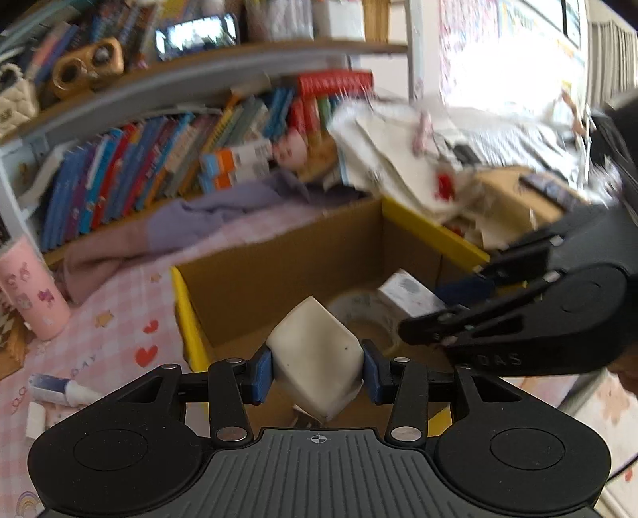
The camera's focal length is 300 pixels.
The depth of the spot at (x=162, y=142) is 504 millimetres.
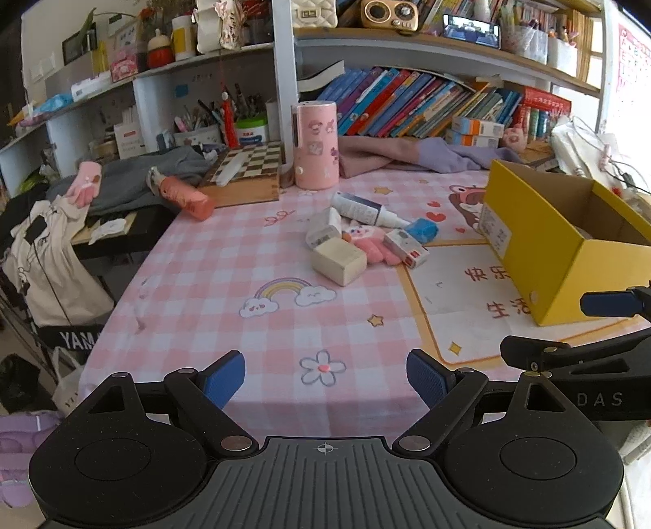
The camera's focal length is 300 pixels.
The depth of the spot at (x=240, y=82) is 767 millimetres.
